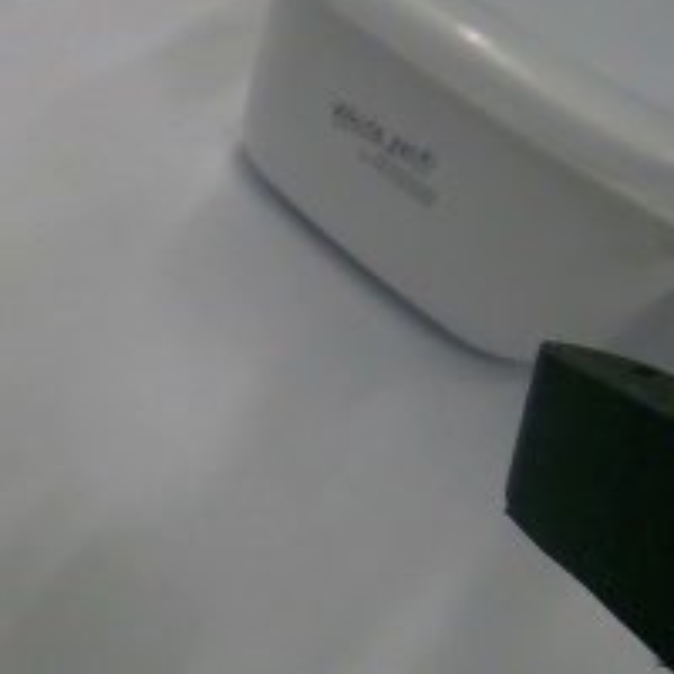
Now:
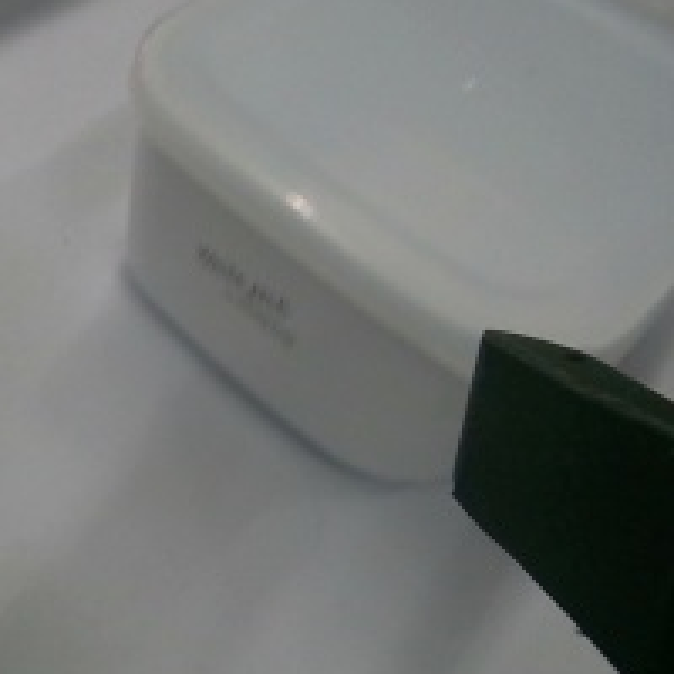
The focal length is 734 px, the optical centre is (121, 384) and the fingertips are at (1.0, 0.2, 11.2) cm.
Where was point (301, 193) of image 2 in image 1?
[472, 24]
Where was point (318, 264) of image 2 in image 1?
[483, 96]
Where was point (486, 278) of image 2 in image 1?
out of view
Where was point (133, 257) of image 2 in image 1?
[250, 135]
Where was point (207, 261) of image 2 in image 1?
[342, 119]
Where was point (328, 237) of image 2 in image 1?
[501, 65]
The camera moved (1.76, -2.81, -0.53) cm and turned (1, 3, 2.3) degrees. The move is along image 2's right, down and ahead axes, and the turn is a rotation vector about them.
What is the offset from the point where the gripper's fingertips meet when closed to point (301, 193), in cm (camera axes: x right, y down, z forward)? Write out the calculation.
In image 1: (472, 24)
Lens distortion: small
With the camera's turn undone = (472, 24) rotated by (-1, -3, -2.3) degrees = (409, 35)
Shift in y = 35 − 193 = -158 px
Pixels from centre = 35 − 384 = -349 px
Depth = (focal length × move down − pixels from centre × move ahead) / shift = (734 × (-2.81) − (-349) × (-0.53)) / (-158) = (-2062.54 − 184.97) / (-158) = -2247.51 / (-158) = 14.2 cm
Right of the camera = (x − centre x) × depth / focal length = (301 − 121) × 14.2 / 734 = 3.5 cm
Down from the camera = (y − centre y) × depth / focal length = (193 − 384) × 14.2 / 734 = -3.7 cm
Offset = (right, down, depth) − fingertips = (3.5, -3.7, 14.2) − (1.0, 0.2, 11.2) = (2.5, -3.9, 3.0) cm
Between the fingers? no
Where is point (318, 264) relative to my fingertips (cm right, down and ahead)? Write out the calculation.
In image 1: (483, 96)
Lens distortion: small
With the camera's turn undone = (483, 96) rotated by (-1, -3, -2.3) degrees = (423, 104)
Shift in y = 104 − 264 = -160 px
Pixels from centre = 104 − 384 = -280 px
Depth = (focal length × move down − pixels from centre × move ahead) / shift = (734 × (-2.81) − (-280) × (-0.53)) / (-160) = (-2062.54 − 148.4) / (-160) = -2210.94 / (-160) = 13.8 cm
Right of the camera = (x − centre x) × depth / focal length = (318 − 121) × 13.8 / 734 = 3.7 cm
Down from the camera = (y − centre y) × depth / focal length = (264 − 384) × 13.8 / 734 = -2.3 cm
Offset = (right, down, depth) − fingertips = (3.7, -2.3, 13.8) − (1.0, 0.2, 11.2) = (2.7, -2.5, 2.6) cm
Between the fingers? no
